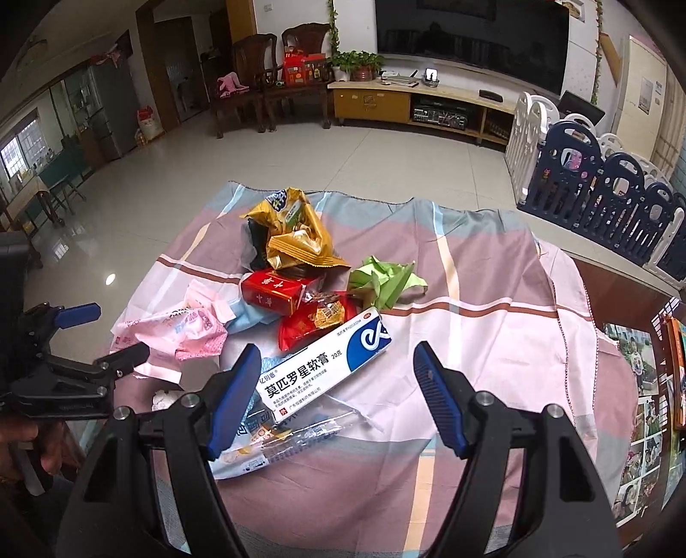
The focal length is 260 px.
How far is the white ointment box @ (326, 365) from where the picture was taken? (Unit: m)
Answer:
0.213 m
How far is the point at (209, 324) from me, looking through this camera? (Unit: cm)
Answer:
21.6 cm
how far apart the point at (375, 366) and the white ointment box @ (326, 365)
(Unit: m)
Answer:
0.061 m
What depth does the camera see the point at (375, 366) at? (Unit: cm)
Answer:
24.9 cm
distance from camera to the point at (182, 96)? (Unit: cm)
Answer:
321.4 cm
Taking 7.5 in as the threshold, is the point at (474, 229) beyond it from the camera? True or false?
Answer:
true
